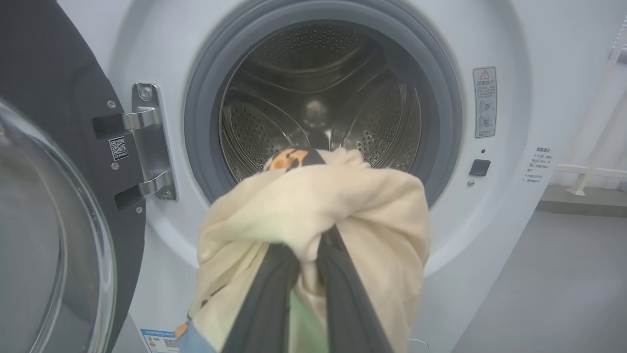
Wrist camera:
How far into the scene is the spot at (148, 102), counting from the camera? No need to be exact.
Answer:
0.26 metres
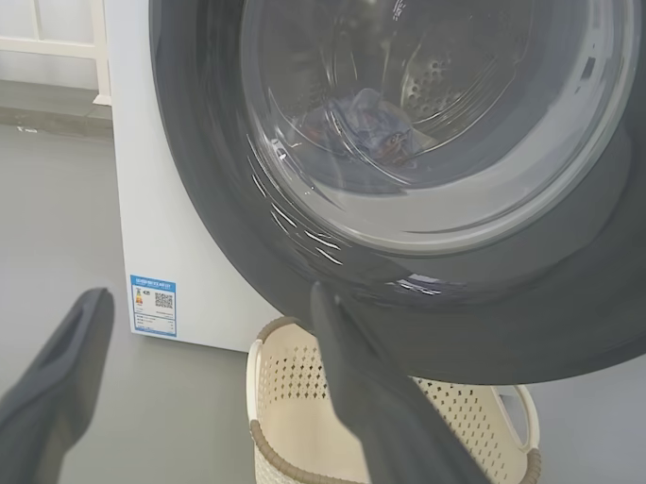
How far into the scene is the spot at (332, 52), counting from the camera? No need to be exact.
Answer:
0.51 metres
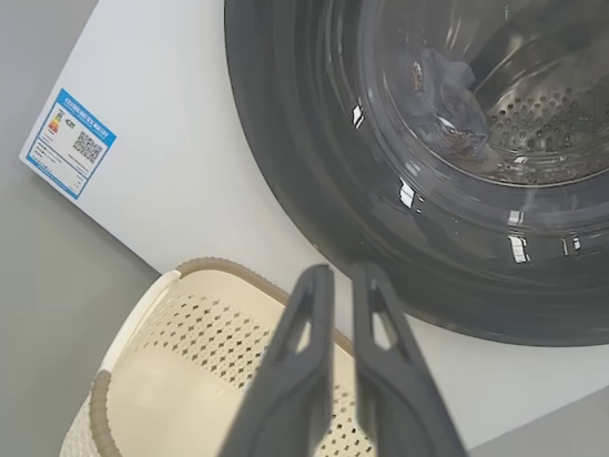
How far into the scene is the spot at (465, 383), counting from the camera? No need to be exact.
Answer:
0.57 metres
